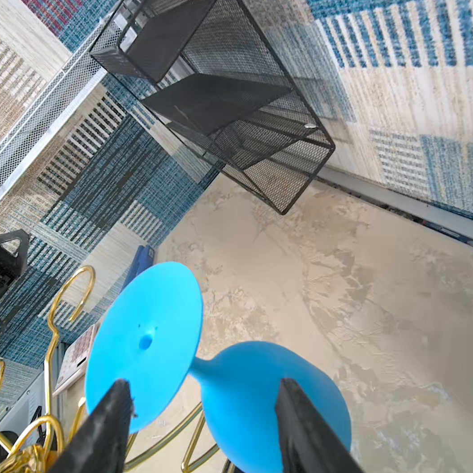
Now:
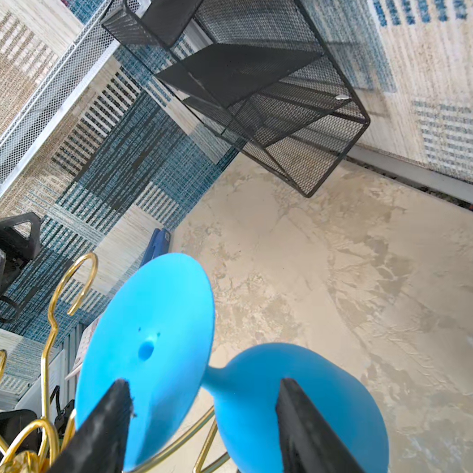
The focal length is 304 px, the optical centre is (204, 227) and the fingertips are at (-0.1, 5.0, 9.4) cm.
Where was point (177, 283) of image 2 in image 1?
[170, 286]
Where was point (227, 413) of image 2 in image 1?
[215, 401]
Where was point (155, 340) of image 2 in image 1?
[153, 334]
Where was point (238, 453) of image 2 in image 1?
[226, 441]
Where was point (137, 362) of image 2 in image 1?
[138, 352]
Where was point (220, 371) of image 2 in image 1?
[208, 362]
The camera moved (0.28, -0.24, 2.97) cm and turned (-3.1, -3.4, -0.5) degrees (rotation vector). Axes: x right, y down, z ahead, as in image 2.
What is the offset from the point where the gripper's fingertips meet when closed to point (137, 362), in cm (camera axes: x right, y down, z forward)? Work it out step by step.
In image 1: (138, 352)
Lens distortion: small
Without the rotation = (138, 352) rotated by (3.1, 3.4, 0.5) degrees = (157, 331)
Disparity in y = 331 - 362 = -31 px
Pixels from centre = 331 - 227 = 104 px
Depth = (focal length * move down - pixels from centre * move ahead) / disparity = (304 * (-0.24) - 104 * 2.97) / (-31) = (-72.96 - 308.88) / (-31) = -381.84 / (-31) = 12.3 cm
Right of the camera ~ -2.7 cm
Down from the camera ~ 5.1 cm
Offset = (right, down, depth) - fingertips = (-2.7, 5.1, 12.3) - (-0.1, 5.0, 9.4) = (-2.6, 0.1, 2.9) cm
Is that point where the fingertips would close? no
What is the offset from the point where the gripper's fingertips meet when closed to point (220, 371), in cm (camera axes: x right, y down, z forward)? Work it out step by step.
In image 1: (208, 362)
Lens distortion: small
Without the rotation = (208, 362) rotated by (3.1, 3.4, 0.5) degrees = (225, 343)
Disparity in y = 343 - 371 = -28 px
Pixels from centre = 343 - 227 = 116 px
Depth = (focal length * move down - pixels from centre * move ahead) / disparity = (304 * (-0.24) - 116 * 2.97) / (-28) = (-72.96 - 344.52) / (-28) = -417.48 / (-28) = 14.9 cm
Right of the camera ~ 0.8 cm
Down from the camera ~ 6.6 cm
Offset = (right, down, depth) - fingertips = (0.8, 6.6, 14.9) - (-0.1, 5.0, 9.4) = (0.9, 1.6, 5.5) cm
Is that point where the fingertips would close? no
